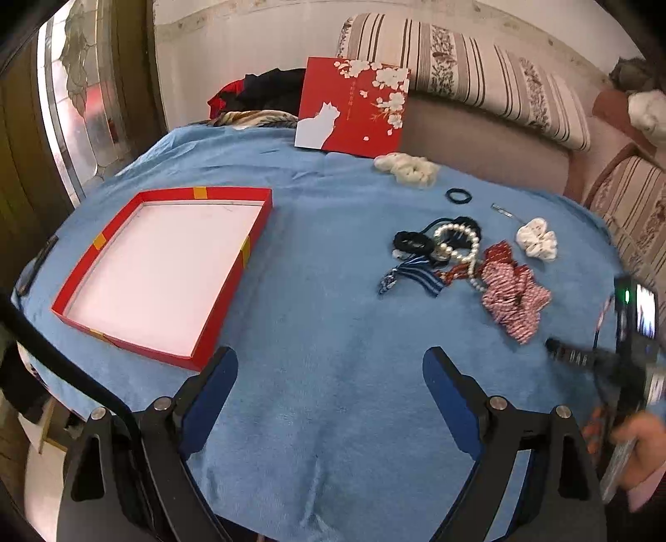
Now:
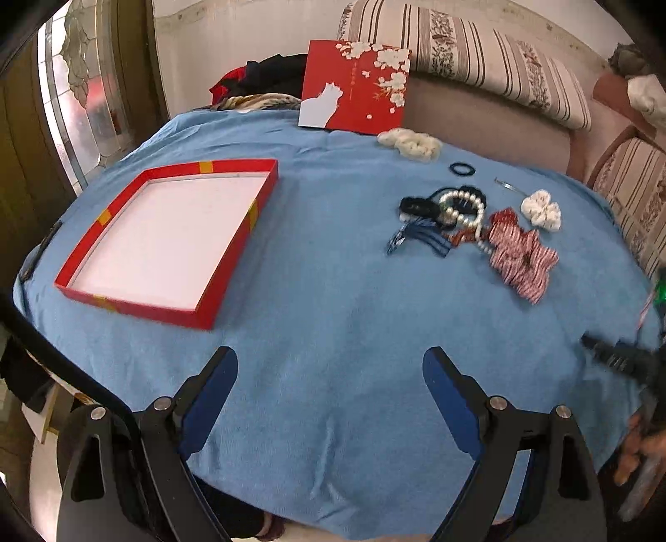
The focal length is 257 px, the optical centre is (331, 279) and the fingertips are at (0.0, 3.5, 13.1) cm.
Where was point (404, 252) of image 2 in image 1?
[396, 293]
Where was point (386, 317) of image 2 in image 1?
[377, 361]
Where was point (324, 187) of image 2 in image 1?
[320, 217]
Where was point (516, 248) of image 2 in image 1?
[508, 289]
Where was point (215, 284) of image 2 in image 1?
[210, 328]
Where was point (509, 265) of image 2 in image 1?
[500, 306]
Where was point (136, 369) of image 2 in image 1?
[135, 401]
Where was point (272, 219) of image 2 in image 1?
[268, 248]
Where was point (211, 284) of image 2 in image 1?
[206, 327]
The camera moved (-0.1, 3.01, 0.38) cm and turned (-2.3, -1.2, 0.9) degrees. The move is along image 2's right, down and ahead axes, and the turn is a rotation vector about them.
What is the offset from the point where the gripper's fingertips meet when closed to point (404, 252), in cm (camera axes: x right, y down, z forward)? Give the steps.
Same point in image 1: (396, 293)
Lens distortion: small
Corrected for the turn = (396, 293) rotated by (2.3, 1.2, -0.9) degrees = (402, 282)
Parallax in y = 282 − 252 = 30 px
Pixels from centre = 282 − 279 = 3 px
Depth = (focal length × move down − pixels from centre × move ahead) ÷ parallax = (257 × 3.01 − 3 × 0.38) ÷ 30 = (773.57 − 1.14) ÷ 30 = 772.43 ÷ 30 = 25.7 cm
Right of the camera ≈ 7.5 cm
Down from the camera ≈ -2.8 cm
From the fingertips = (right, down, depth) − fingertips = (7.5, -2.8, 25.7) − (0.0, 3.5, 13.1) = (7.5, -6.3, 12.6) cm
Between the fingers? no
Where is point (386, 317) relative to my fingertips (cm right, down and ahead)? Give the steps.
Same point in image 1: (377, 361)
Lens distortion: too large to triangulate
Estimated depth ≈ 20.8 cm
Right of the camera = (x − centre x) × depth ÷ focal length = (386 − 331) × 20.8 ÷ 257 = 4.5 cm
Down from the camera = (y − centre y) × depth ÷ focal length = (317 − 279) × 20.8 ÷ 257 = 3.1 cm
From the fingertips = (right, down, depth) − fingertips = (4.5, 3.1, 20.8) − (0.0, 3.5, 13.1) = (4.5, -0.4, 7.7) cm
Between the fingers? no
